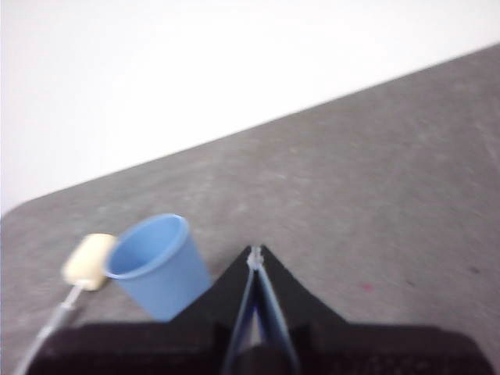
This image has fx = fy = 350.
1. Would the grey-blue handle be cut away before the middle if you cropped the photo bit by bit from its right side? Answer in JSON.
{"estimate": "no"}
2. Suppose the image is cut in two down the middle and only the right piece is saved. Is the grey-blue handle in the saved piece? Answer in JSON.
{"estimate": "no"}
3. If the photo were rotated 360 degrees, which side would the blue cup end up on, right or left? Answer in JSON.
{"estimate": "left"}
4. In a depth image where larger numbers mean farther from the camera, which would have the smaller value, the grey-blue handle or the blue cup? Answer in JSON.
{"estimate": "the blue cup"}
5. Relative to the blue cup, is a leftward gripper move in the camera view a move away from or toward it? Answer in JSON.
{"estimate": "toward"}
